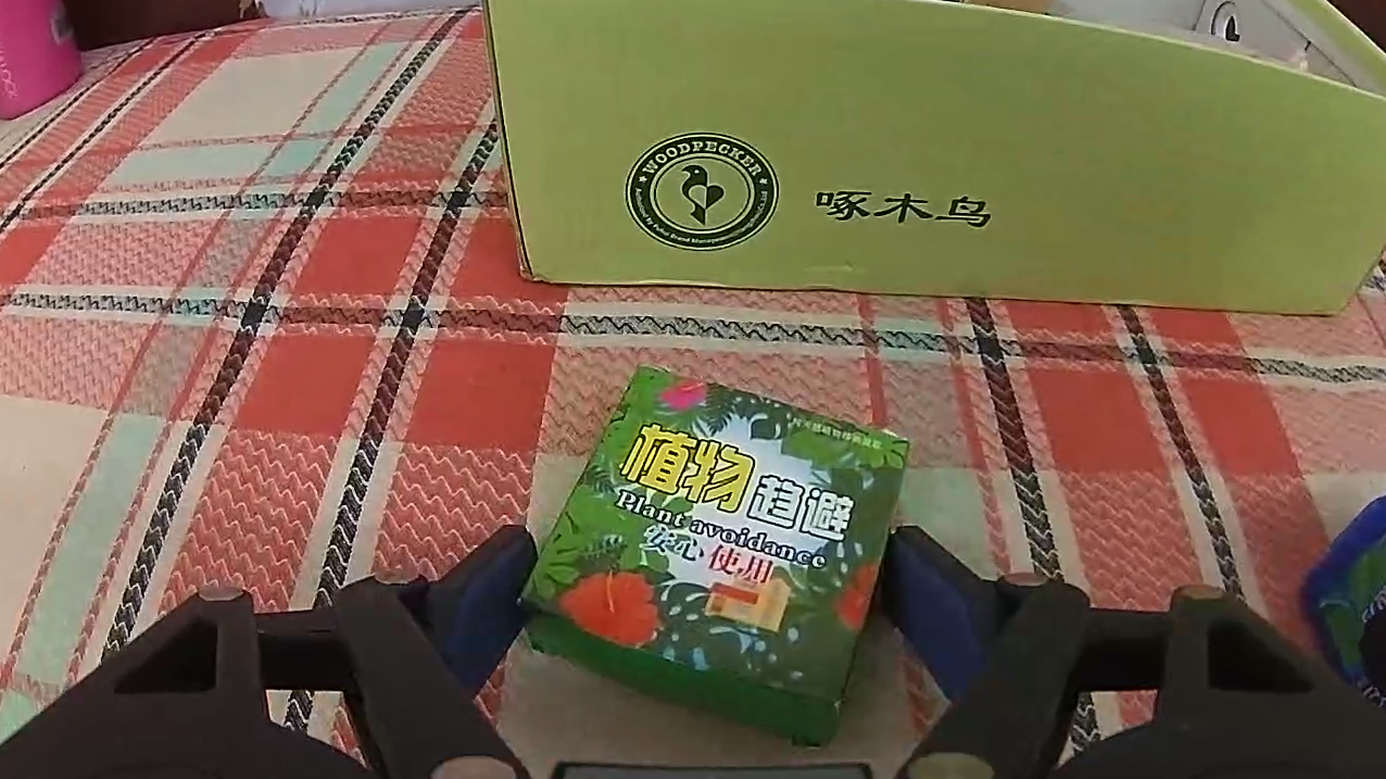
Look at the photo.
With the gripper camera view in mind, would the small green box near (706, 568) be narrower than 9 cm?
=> Yes.
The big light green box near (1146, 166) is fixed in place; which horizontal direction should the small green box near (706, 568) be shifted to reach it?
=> Right.
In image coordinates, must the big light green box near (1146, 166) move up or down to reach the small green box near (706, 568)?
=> Down.
